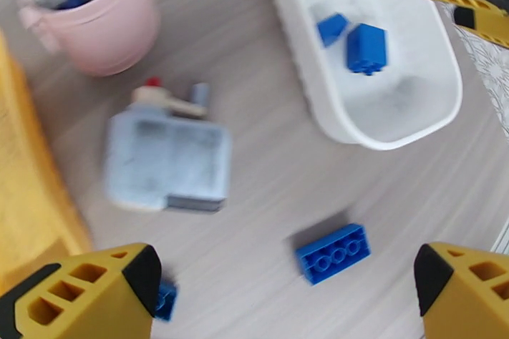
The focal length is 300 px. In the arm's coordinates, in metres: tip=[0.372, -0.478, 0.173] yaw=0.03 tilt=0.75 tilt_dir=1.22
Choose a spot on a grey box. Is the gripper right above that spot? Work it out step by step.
Grey box: at (167, 160)
Spot straight below the gripper: (216, 222)
Offset right in the picture ≈ -0.040 m
Offset up in the picture ≈ 0.044 m
Picture right, in the arm's axes = (cos(yaw), sin(yaw)) = (cos(0.03), sin(0.03)) = (1.000, 0.030)
Picture up, in the arm's axes = (-sin(yaw), cos(yaw)) = (-0.030, 1.000)
Move = offset right × picture right + offset up × picture up = -0.040 × (1.000, 0.030) + 0.044 × (-0.030, 1.000) = (-0.041, 0.043) m
New position = tip + move = (0.372, -0.478) + (-0.041, 0.043) = (0.331, -0.435) m
Distance to move = √((-0.041)² + 0.043²) = 0.059 m
Lined up (within 0.02 m)? 0.059 ≥ 0.02, so no
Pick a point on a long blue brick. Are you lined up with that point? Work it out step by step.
Long blue brick: at (332, 253)
Spot straight below the gripper: (216, 222)
Offset right in the picture ≈ 0.094 m
Offset up in the picture ≈ -0.028 m
Picture right, in the arm's axes = (cos(yaw), sin(yaw)) = (cos(0.03), sin(0.03)) = (1.000, 0.030)
Picture up, in the arm's axes = (-sin(yaw), cos(yaw)) = (-0.030, 1.000)
Move = offset right × picture right + offset up × picture up = 0.094 × (1.000, 0.030) + (-0.028) × (-0.030, 1.000) = (0.095, -0.025) m
New position = tip + move = (0.372, -0.478) + (0.095, -0.025) = (0.467, -0.503) m
Distance to move = √(0.095² + (-0.025)²) = 0.098 m
Lined up (within 0.02 m)? 0.098 ≥ 0.02, so no
